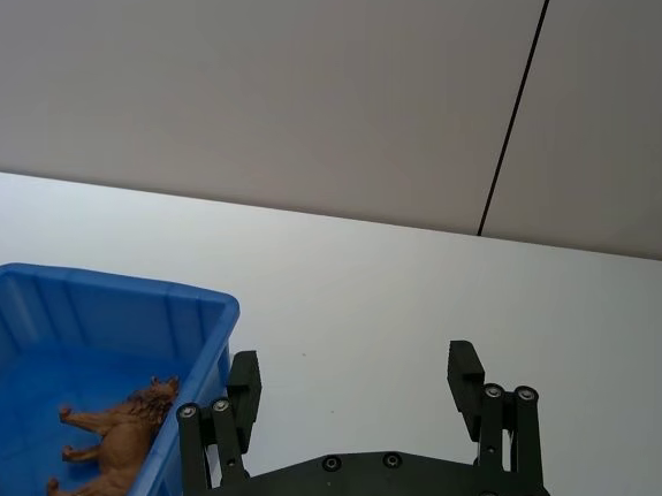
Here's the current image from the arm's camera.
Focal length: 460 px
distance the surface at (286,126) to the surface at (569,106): 291 mm
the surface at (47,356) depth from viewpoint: 347 mm
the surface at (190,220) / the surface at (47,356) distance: 212 mm
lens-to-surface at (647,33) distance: 393 mm
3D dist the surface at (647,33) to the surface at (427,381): 363 mm
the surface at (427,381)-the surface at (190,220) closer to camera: The surface at (427,381)
